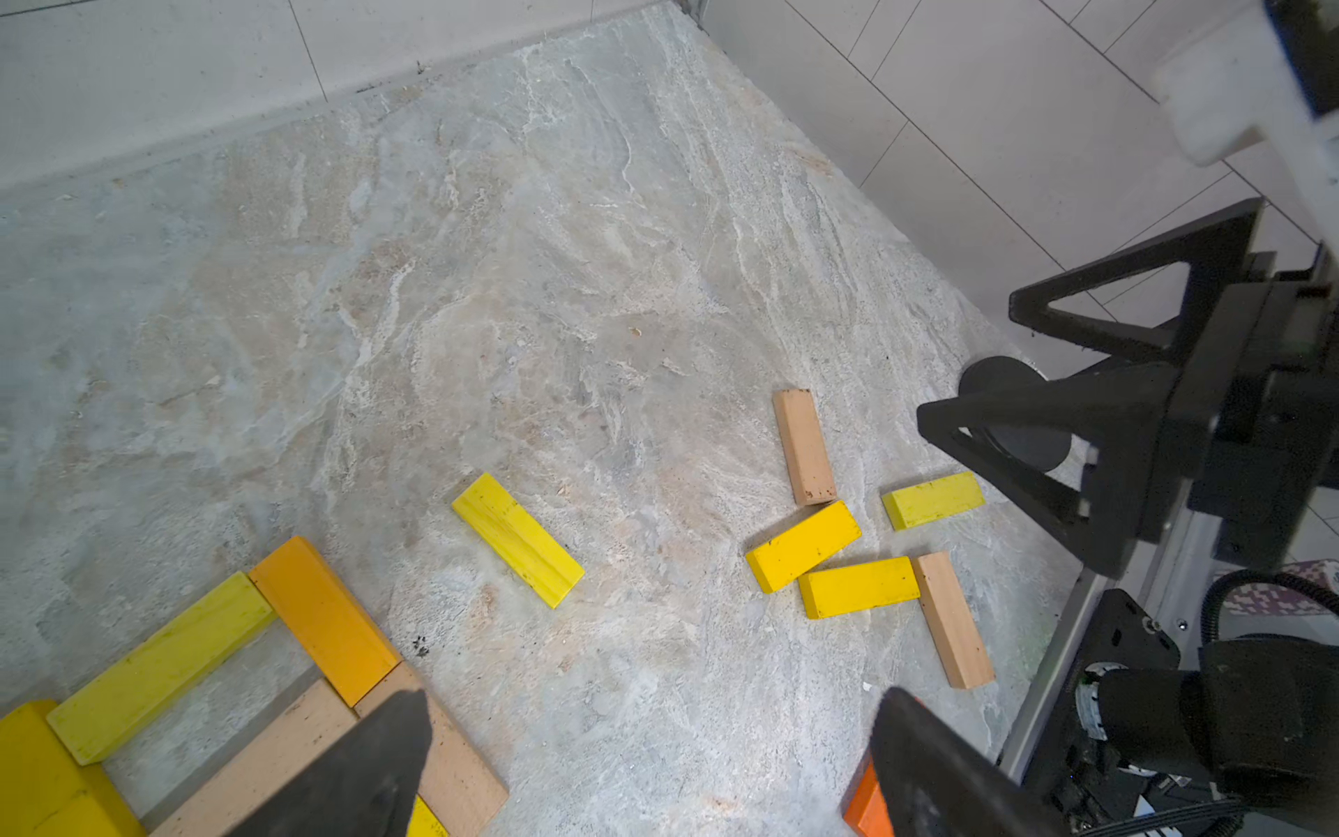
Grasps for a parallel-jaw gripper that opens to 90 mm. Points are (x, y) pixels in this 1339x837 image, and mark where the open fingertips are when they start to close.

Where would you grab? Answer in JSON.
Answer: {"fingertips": [[488, 574], [547, 511]]}

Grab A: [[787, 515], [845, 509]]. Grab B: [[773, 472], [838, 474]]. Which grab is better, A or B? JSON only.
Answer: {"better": "B", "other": "slips"}

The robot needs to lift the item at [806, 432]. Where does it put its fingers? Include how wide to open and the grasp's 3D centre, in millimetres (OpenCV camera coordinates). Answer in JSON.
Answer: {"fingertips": [[759, 453], [840, 446]], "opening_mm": 77, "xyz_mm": [122, 9, 378]}

